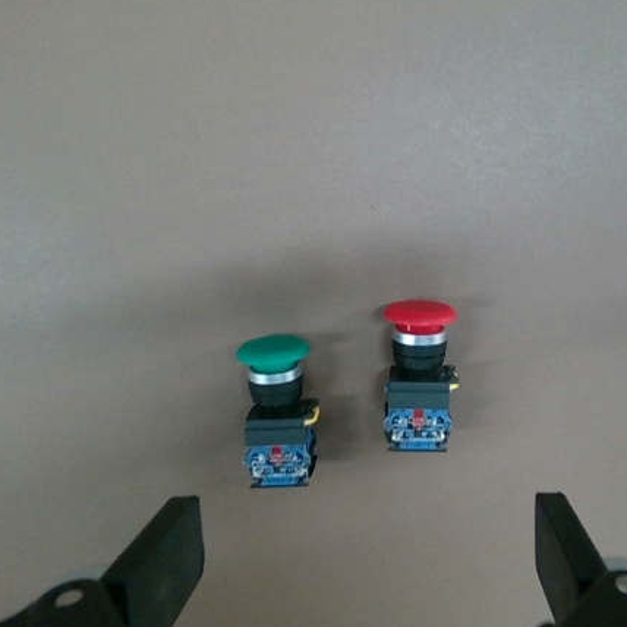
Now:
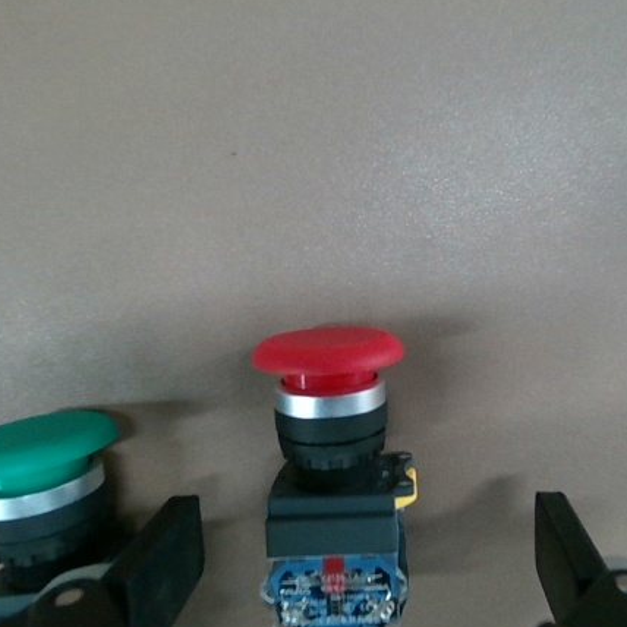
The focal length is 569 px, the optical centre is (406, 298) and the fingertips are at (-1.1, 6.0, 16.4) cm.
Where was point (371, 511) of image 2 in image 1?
[437, 390]
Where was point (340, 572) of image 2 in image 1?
[421, 417]
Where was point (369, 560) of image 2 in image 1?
[435, 412]
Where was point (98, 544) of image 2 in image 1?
[297, 402]
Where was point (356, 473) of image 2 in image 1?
[431, 372]
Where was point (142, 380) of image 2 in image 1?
[317, 322]
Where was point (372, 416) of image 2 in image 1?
[440, 346]
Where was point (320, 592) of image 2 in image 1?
[411, 426]
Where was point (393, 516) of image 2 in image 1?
[448, 392]
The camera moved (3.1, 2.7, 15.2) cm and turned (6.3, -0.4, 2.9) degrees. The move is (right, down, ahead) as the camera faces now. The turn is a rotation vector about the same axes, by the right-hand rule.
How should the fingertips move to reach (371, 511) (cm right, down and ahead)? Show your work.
In image 1: (437, 390)
Lens distortion: small
Without the rotation = (437, 390) rotated by (-6.3, 0.4, -2.9) degrees = (448, 454)
Shift in x = 448 - 371 = 77 px
Pixels from centre = 448 - 406 = 42 px
Depth = (focal length × move right - pixels from centre × move ahead) / shift = (569 × 3.1 - 42 × 15.2) / 77 = (1763.9 - 638.4) / 77 = 1125.5 / 77 = 14.6 cm
Right of the camera = (x - centre x) × depth / focal length = (371 - 406) × 14.6 / 569 = -0.9 cm
Down from the camera = (y - centre y) × depth / focal length = (511 - 298) × 14.6 / 569 = 5.5 cm
Offset = (right, down, depth) - fingertips = (-0.9, 5.5, 14.6) - (-1.1, 6.0, 16.4) = (0.2, -0.5, -1.8) cm
Between the fingers? yes
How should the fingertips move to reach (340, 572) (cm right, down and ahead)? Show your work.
In image 1: (421, 417)
Lens distortion: small
Without the rotation = (421, 417) rotated by (-6.3, 0.4, -2.9) degrees = (433, 483)
Shift in x = 433 - 340 = 93 px
Pixels from centre = 433 - 406 = 27 px
Depth = (focal length × move right - pixels from centre × move ahead) / shift = (569 × 3.1 - 27 × 15.2) / 93 = (1763.9 - 410.4) / 93 = 1353.5 / 93 = 14.6 cm
Right of the camera = (x - centre x) × depth / focal length = (340 - 406) × 14.6 / 569 = -1.7 cm
Down from the camera = (y - centre y) × depth / focal length = (572 - 298) × 14.6 / 569 = 7.0 cm
Offset = (right, down, depth) - fingertips = (-1.7, 7.0, 14.6) - (-1.1, 6.0, 16.4) = (-0.6, 1.0, -1.8) cm
Between the fingers? yes
